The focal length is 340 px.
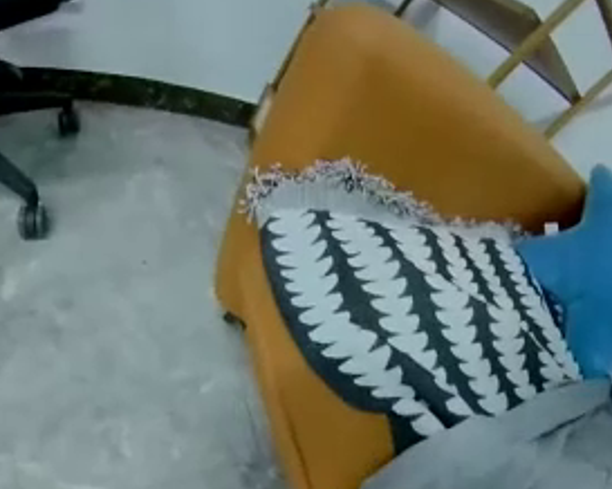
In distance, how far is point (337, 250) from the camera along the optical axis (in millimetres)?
303

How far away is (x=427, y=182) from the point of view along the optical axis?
1.275 ft

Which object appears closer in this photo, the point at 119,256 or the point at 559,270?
the point at 559,270

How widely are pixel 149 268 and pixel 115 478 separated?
0.37 meters

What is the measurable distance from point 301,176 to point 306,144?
32 millimetres

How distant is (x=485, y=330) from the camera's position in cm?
27.7

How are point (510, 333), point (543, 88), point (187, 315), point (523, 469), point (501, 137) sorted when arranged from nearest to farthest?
point (523, 469), point (510, 333), point (501, 137), point (187, 315), point (543, 88)

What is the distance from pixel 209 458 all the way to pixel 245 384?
13.4 centimetres

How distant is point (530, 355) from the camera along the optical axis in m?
0.28

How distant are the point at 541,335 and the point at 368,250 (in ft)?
0.76

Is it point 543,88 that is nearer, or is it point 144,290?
point 144,290

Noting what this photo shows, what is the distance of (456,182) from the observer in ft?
1.31

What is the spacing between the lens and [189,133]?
3.409 ft

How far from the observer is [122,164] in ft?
2.66

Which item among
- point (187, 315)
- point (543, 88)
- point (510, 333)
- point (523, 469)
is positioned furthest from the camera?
point (543, 88)

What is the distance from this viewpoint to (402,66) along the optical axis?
0.972 ft

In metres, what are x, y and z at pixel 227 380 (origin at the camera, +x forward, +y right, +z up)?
(0.500, -0.128, -0.208)

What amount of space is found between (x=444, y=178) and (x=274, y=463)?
1.467 ft

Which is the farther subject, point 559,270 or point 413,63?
point 559,270

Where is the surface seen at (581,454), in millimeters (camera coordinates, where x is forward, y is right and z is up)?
(217, 266, -182)

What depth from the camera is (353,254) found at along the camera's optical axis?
29.9 centimetres

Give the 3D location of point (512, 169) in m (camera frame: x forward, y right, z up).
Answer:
(0.406, 0.259, 0.110)

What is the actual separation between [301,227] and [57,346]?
1.356 ft
